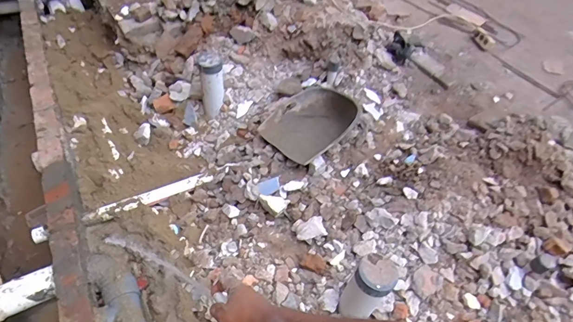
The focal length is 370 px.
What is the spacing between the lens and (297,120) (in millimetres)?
1815

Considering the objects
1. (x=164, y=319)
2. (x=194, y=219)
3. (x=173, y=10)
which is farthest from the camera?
(x=173, y=10)

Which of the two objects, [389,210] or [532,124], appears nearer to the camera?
[389,210]

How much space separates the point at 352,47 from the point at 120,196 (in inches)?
56.31

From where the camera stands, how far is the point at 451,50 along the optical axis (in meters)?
2.185

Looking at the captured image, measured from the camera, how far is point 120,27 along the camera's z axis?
2.195 metres

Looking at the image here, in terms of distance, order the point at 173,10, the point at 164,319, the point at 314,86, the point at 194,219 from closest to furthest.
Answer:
the point at 164,319
the point at 194,219
the point at 314,86
the point at 173,10

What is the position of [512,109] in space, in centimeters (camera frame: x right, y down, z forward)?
(115.0, -26.4, 187.5)

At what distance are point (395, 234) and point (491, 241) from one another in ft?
1.139

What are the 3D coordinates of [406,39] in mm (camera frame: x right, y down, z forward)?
(708, -716, 2172)

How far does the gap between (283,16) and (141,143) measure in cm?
104.5

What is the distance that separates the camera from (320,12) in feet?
6.848

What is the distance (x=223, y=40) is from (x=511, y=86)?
1603 mm

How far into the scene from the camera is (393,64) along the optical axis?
2.104 meters

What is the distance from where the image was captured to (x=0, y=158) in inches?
86.89

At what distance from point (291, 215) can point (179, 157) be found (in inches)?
32.64

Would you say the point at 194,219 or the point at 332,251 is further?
the point at 194,219

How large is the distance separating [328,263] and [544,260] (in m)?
0.743

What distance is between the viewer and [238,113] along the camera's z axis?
1998 mm

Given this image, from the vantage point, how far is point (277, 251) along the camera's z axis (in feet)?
4.591

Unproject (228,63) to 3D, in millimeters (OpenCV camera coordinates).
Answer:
(-326, -551, 2078)

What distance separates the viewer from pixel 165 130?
6.628ft

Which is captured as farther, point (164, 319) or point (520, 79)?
point (520, 79)
